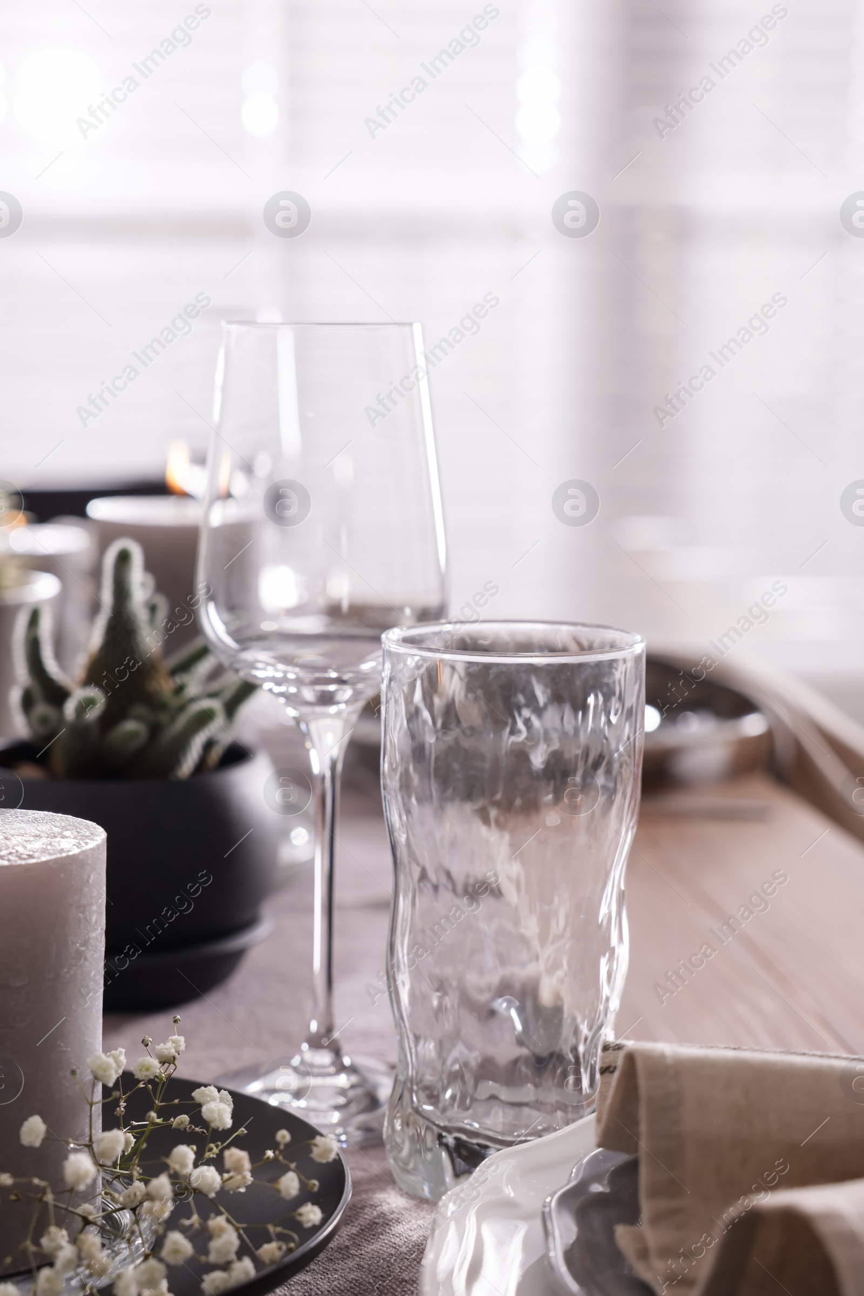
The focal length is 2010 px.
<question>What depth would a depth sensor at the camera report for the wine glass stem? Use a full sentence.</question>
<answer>The range from the camera to the wine glass stem is 58.5 centimeters.</answer>
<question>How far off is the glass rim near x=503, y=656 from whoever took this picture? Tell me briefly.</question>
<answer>The glass rim near x=503, y=656 sits 50.6 centimeters from the camera.</answer>
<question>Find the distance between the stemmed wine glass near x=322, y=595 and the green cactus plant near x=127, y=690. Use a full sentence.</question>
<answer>In the real scene, the stemmed wine glass near x=322, y=595 and the green cactus plant near x=127, y=690 are separated by 7.5 centimeters, point to point.</answer>
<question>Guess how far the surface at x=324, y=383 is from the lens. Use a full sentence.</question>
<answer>Seen from the camera, the surface at x=324, y=383 lies at a depth of 57.8 centimeters.</answer>
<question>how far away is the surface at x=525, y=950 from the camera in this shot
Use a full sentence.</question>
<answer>The range from the camera to the surface at x=525, y=950 is 51.6 centimeters.</answer>
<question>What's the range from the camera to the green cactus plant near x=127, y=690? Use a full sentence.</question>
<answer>The distance from the camera to the green cactus plant near x=127, y=690 is 62.7 centimeters.</answer>
